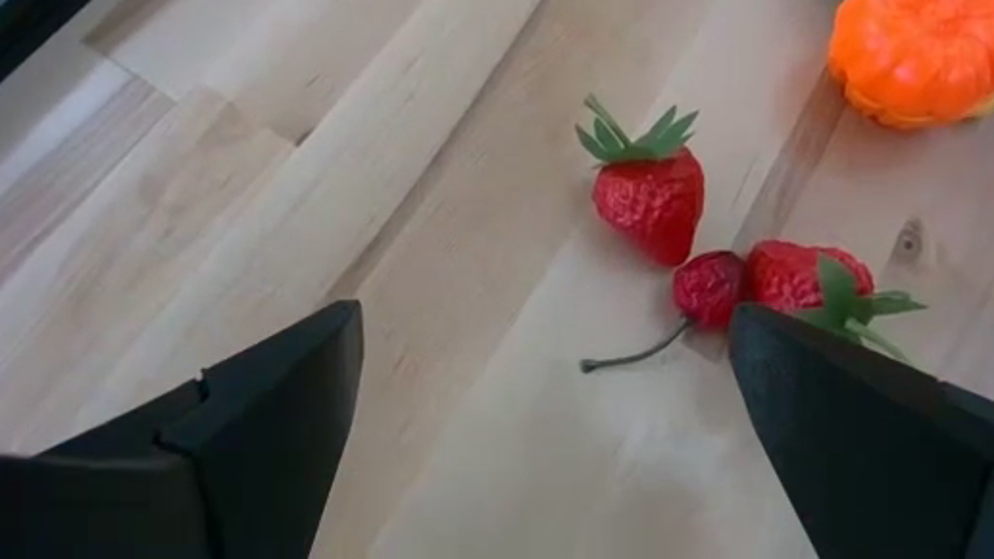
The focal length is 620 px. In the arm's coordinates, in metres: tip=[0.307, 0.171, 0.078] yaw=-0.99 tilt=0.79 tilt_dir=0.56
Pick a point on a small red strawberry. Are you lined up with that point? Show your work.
Small red strawberry: at (648, 194)
Spot straight below the gripper: (524, 396)
Gap right in the picture ≈ 0.034 m
Gap up in the picture ≈ 0.050 m
Picture right, in the arm's axes = (cos(yaw), sin(yaw)) = (cos(-0.99), sin(-0.99)) = (0.549, -0.836)
Picture up, in the arm's axes = (-sin(yaw), cos(yaw)) = (0.836, 0.549)
Move = gap right · picture right + gap up · picture up = 0.034 · (0.549, -0.836) + 0.050 · (0.836, 0.549) = (0.060, -0.001) m
Target = tip + move = (0.307, 0.171) + (0.060, -0.001) = (0.367, 0.170) m
Distance to move = √(0.060² + (-0.001)²) = 0.060 m
Lined up (within 0.02 m)? 0.060 ≥ 0.02, so no
